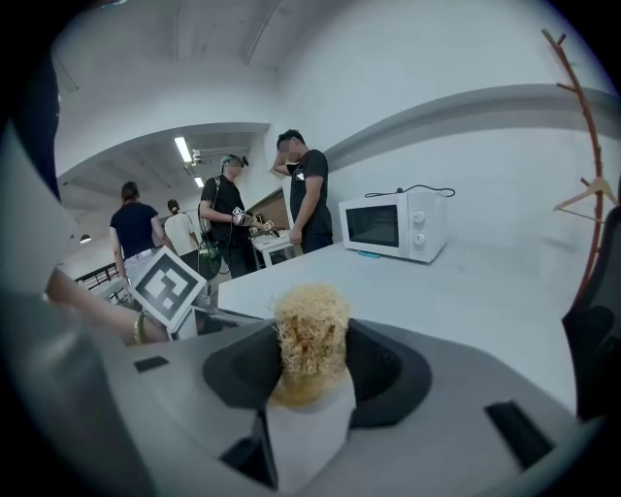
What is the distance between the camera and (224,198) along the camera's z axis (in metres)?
1.165

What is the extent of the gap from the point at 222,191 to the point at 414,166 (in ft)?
4.953

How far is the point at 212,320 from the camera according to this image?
141 millimetres

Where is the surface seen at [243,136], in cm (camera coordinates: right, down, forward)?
(-166.8, -257.2, 273.6)

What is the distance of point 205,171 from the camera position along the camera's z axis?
3.401 metres

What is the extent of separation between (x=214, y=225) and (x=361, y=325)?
1.443 m

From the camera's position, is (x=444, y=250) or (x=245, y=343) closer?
(x=245, y=343)

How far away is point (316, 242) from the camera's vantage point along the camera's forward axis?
105.5 centimetres

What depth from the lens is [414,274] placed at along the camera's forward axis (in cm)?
41.8

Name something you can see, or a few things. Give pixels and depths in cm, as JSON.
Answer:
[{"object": "loofah", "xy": [311, 330], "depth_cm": 8.1}]

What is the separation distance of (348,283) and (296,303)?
393 mm

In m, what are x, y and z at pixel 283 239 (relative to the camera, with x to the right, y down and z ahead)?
(-0.310, -0.076, 1.450)

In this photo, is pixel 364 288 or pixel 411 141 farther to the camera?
pixel 411 141

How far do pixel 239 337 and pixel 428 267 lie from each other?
57.5 cm

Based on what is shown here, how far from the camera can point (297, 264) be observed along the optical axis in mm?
707

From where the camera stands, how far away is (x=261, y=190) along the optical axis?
289.4 centimetres

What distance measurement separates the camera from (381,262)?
55.7 cm

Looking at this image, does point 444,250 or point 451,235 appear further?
point 451,235
